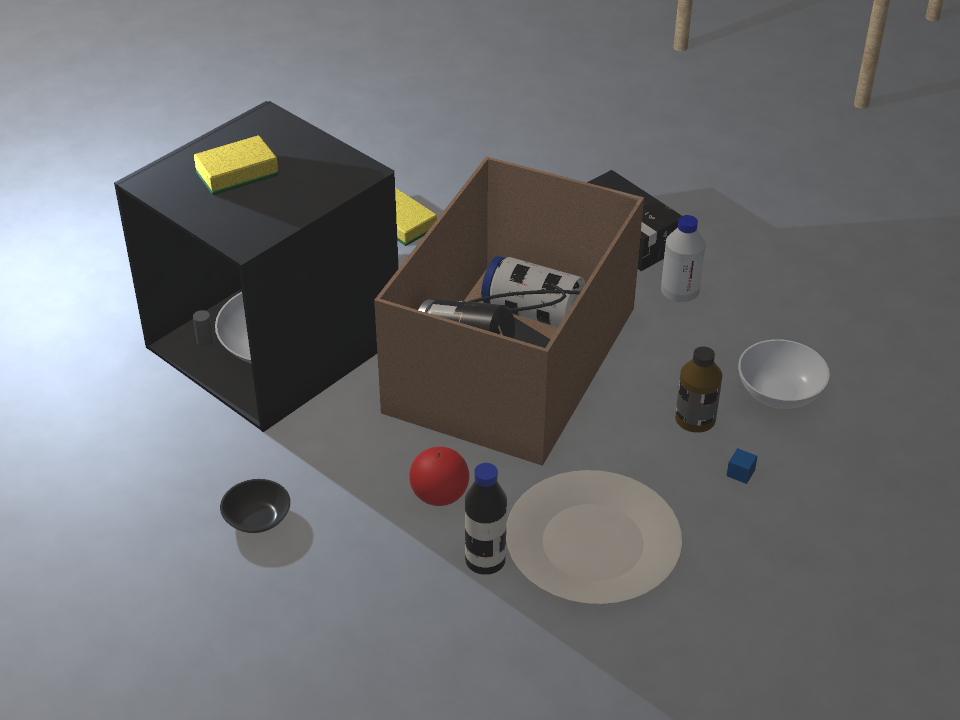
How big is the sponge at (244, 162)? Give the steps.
Physical size ≈ 10.8 cm
Edge pixels: (199, 175), (273, 154)
Size in pixels = sqrt((273 - 199)^2 + (175 - 154)^2) = 77 px
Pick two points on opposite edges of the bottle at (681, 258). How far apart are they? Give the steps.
Physical size ≈ 6.3 cm
Edge pixels: (664, 256), (703, 261)
Size in pixels = sqrt((703 - 664)^2 + (261 - 256)^2) = 39 px
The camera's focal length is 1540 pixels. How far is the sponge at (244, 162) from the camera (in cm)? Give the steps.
Distance from the camera = focal length * physical size / size in pixels = 1540 * 10.8 / 77 = 216.0 cm
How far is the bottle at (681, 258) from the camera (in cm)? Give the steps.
Distance from the camera = focal length * physical size / size in pixels = 1540 * 6.3 / 39 = 248.8 cm
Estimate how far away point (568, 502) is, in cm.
215.2
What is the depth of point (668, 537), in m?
2.094
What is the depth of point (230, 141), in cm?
226.3
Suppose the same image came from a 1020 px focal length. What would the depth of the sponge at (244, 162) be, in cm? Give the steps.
Distance from the camera = focal length * physical size / size in pixels = 1020 * 10.8 / 77 = 143.1 cm
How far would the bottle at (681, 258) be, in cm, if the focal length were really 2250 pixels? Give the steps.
Distance from the camera = focal length * physical size / size in pixels = 2250 * 6.3 / 39 = 363.5 cm
